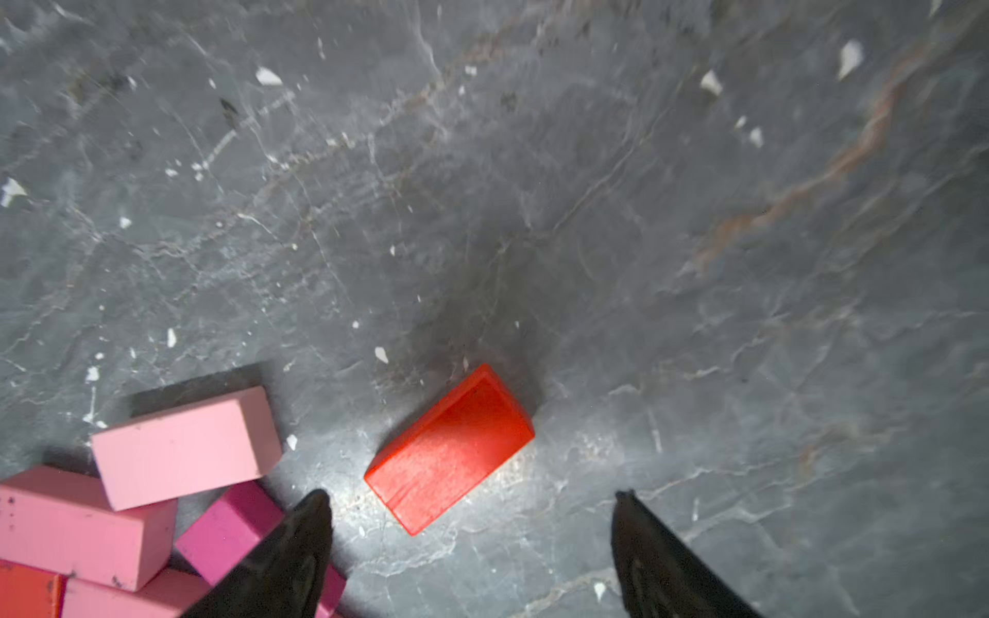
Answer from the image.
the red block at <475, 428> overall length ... 0.059 m
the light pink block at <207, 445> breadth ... 0.031 m
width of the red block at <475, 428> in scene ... 0.029 m
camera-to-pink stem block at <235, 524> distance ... 0.130 m
